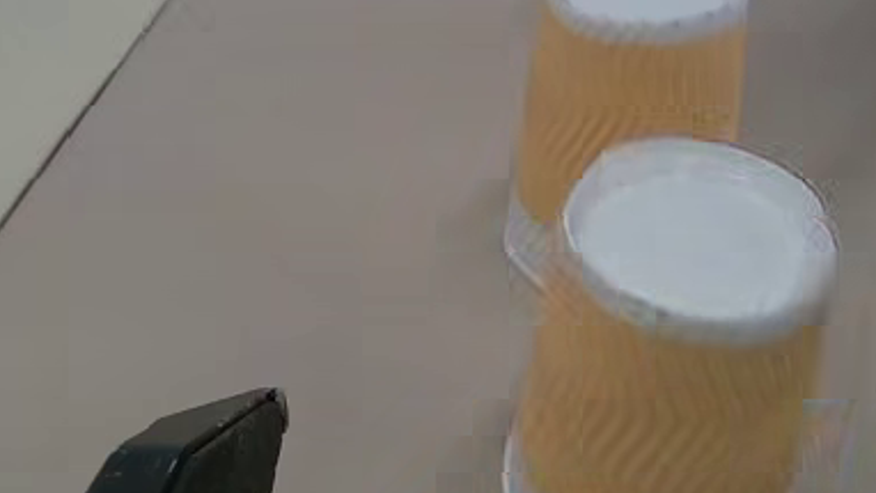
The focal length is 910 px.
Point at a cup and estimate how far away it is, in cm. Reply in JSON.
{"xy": [643, 19], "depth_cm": 20.8}
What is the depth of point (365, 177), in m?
0.301
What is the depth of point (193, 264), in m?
0.273
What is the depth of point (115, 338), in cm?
25.2
